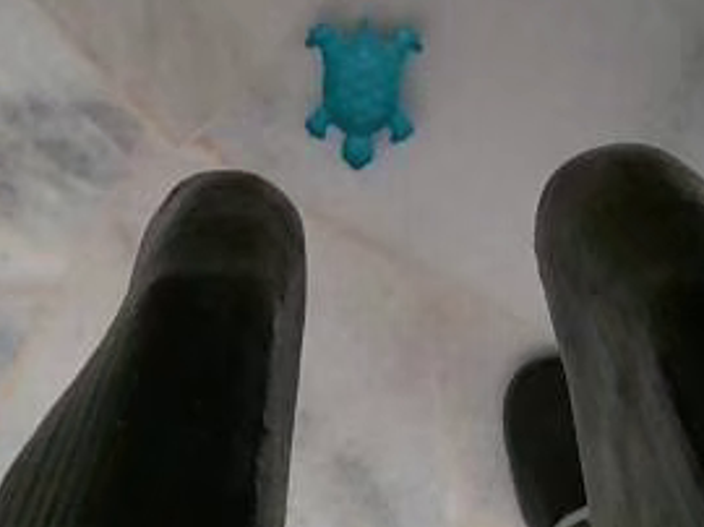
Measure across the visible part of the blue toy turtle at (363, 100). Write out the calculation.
True span ≈ 9.4 cm
Endpoints: (363, 19), (363, 168)
Span in the image = 168 - 19 = 149 px
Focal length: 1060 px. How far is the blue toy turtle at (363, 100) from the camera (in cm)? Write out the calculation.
Depth = focal length × true span / span in the image = 1060 × 9.4 / 149 = 66.9 cm
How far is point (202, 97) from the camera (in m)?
0.683
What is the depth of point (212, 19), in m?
0.685
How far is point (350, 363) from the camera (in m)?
0.665
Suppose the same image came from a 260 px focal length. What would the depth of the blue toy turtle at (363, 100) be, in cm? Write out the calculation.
Depth = focal length × true span / span in the image = 260 × 9.4 / 149 = 16.4 cm
